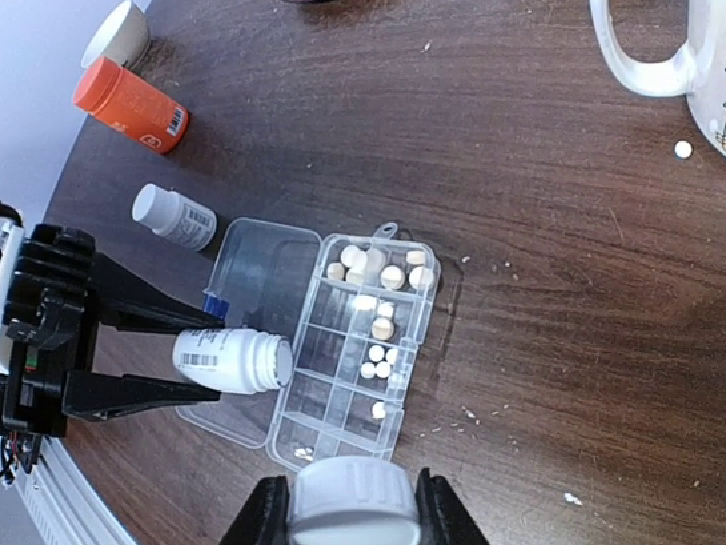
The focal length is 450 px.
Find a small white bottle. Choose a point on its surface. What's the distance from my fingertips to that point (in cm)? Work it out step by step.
Where the fingertips would meet: pixel (353, 496), depth ~ 9.2 cm
Small white bottle: pixel (177, 219), depth ~ 30.3 cm
Forward = object depth - fingertip depth = 30.3 - 9.2 = 21.1 cm
Right of the fingertips ~ -12.0 cm
Down from the fingertips ~ -8.0 cm
Straight-line distance = sqrt(forward**2 + right**2 + down**2) = sqrt(21.1**2 + (-12.0)**2 + (-8.0)**2) = 25.6 cm
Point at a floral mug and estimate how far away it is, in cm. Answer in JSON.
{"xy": [717, 68], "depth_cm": 12.2}
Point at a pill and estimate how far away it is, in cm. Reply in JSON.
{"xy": [390, 275], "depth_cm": 23.2}
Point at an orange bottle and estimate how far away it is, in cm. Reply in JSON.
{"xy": [113, 95], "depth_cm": 34.1}
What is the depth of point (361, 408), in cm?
22.1
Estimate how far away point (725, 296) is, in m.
0.145
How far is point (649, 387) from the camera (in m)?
0.154
